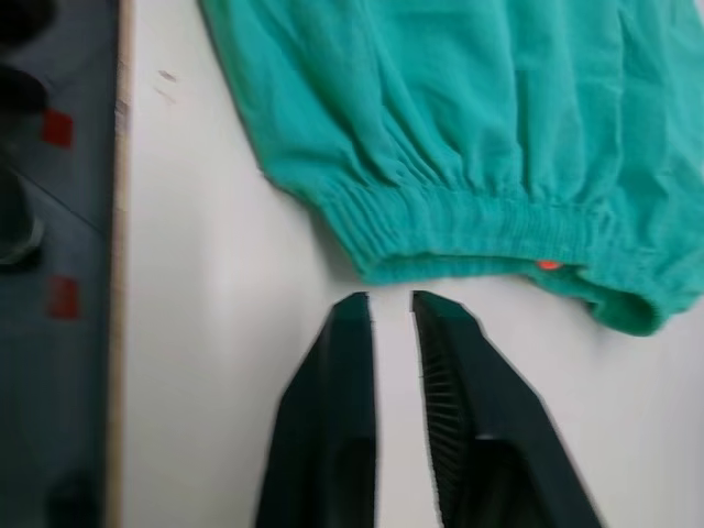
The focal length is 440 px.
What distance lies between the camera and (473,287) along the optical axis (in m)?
0.179

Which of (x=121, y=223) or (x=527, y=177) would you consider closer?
(x=121, y=223)

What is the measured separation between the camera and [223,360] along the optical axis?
12.5 centimetres

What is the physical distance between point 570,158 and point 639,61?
79mm

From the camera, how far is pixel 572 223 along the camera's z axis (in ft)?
0.596

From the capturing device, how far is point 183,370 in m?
0.119

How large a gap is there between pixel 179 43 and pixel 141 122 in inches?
1.02

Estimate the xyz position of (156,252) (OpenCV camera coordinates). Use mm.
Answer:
(-51, -4, 117)

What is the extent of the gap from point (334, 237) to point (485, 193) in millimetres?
58

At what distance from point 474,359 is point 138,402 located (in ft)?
0.289

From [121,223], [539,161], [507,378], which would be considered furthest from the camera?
[539,161]

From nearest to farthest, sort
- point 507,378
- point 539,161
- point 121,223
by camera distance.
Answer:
point 507,378 → point 121,223 → point 539,161

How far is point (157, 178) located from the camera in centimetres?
11.8

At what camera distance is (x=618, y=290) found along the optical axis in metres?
0.219

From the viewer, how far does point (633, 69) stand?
8.16 inches

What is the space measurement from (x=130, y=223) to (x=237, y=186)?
31mm

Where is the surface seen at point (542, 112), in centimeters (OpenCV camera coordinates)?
(7.6, -5.9, 16.8)

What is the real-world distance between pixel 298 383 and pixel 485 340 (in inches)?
1.27

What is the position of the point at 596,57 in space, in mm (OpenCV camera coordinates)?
(110, -92, 190)

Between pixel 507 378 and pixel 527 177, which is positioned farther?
pixel 527 177

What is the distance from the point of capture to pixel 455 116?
14.6 centimetres

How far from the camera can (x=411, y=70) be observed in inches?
5.53

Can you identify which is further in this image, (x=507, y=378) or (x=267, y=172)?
(x=267, y=172)
